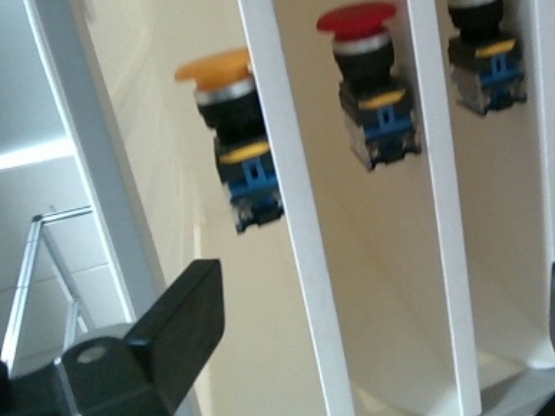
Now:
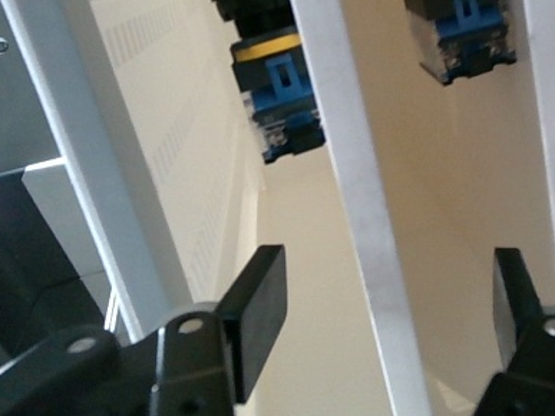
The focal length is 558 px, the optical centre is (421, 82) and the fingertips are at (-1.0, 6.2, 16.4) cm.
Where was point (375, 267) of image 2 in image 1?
[317, 307]
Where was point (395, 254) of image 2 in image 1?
[332, 299]
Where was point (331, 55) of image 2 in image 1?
[293, 169]
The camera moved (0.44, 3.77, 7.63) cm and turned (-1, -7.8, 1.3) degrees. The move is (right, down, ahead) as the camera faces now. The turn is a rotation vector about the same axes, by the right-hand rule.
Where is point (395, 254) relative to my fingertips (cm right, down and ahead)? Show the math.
Match in image 1: (332, 299)
Lens distortion: small
With the camera's turn undone = (332, 299) rotated by (1, 7.8, -1.3) degrees = (414, 286)
Disparity in y = 286 − 254 = 32 px
Pixels from centre = 286 − 82 = 204 px
Depth = (focal length × move down − pixels from centre × move ahead) ÷ disparity = (558 × 3.77 − 204 × 7.63) ÷ 32 = (2103.66 − 1556.52) ÷ 32 = 547.14 ÷ 32 = 17.1 cm
Right of the camera = (x − centre x) × depth ÷ focal length = (395 − 421) × 17.1 ÷ 558 = -0.8 cm
Down from the camera = (y − centre y) × depth ÷ focal length = (254 − 82) × 17.1 ÷ 558 = 5.3 cm
From the fingertips = (right, down, depth) − fingertips = (-0.8, 5.3, 17.1) − (-1.0, 6.2, 16.4) = (0.2, -0.9, 0.7) cm
Is that point where the fingertips would close? maybe
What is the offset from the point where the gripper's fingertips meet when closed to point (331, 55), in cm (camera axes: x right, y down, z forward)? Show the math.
Match in image 1: (293, 169)
Lens distortion: small
With the camera's turn undone = (293, 169) rotated by (1, 7.8, -1.3) degrees = (373, 159)
Disparity in y = 159 − 55 = 104 px
Pixels from centre = 159 − 82 = 77 px
Depth = (focal length × move down − pixels from centre × move ahead) ÷ disparity = (558 × 3.77 − 77 × 7.63) ÷ 104 = (2103.66 − 587.51) ÷ 104 = 1516.15 ÷ 104 = 14.6 cm
Right of the camera = (x − centre x) × depth ÷ focal length = (331 − 421) × 14.6 ÷ 558 = -2.4 cm
Down from the camera = (y − centre y) × depth ÷ focal length = (55 − 82) × 14.6 ÷ 558 = -0.7 cm
From the fingertips = (right, down, depth) − fingertips = (-2.4, -0.7, 14.6) − (-1.0, 6.2, 16.4) = (-1.4, -6.9, -1.8) cm
Is that point where the fingertips would close? no
